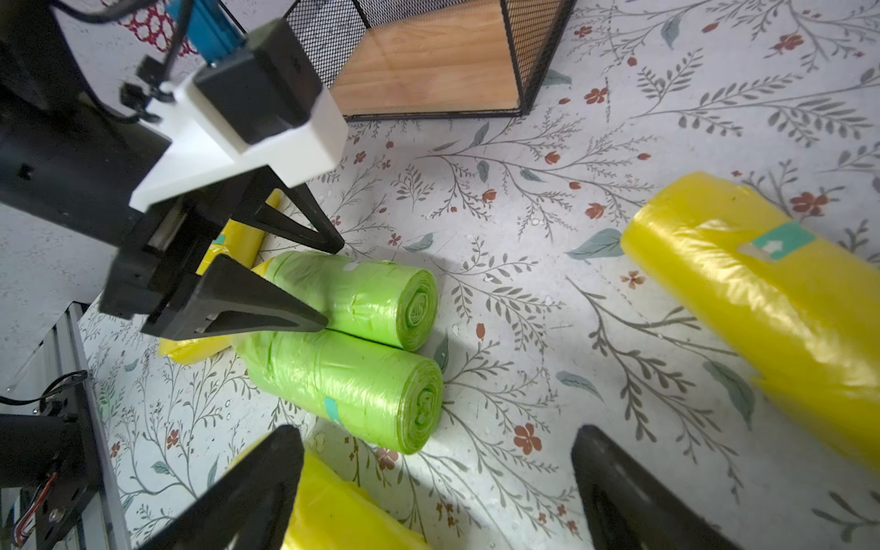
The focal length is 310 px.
The gripper's vertical error to the yellow trash-bag roll at (774, 287), expressed in its own frame, is 3.1 cm up.
The gripper's vertical error to the teal sticker at (789, 237), expressed in its own frame, is 4.5 cm up.
The teal sticker at (789, 237) lies to the gripper's right.
The axial distance from the jaws to the green roll at (377, 300) is 9.6 cm.
The camera sees the yellow trash-bag roll at (774, 287) at a depth of 11.4 cm.
The lateral offset of the yellow trash-bag roll at (774, 287) from the gripper fingertips is 12.5 cm right.
In the photo, the green roll at (377, 300) is found to the left of the gripper.
